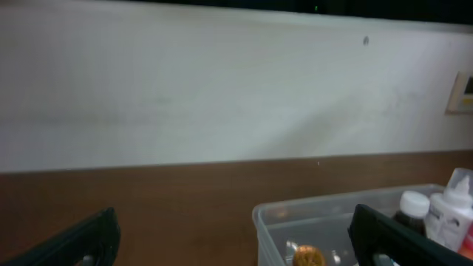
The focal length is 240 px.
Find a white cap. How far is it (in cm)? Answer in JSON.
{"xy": [414, 203], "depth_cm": 30.9}
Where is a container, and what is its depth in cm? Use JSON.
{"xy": [309, 221], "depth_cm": 33.8}
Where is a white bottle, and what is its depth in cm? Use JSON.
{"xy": [448, 219], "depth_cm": 32.3}
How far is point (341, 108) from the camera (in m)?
0.686
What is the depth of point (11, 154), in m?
0.548
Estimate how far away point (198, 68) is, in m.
0.573
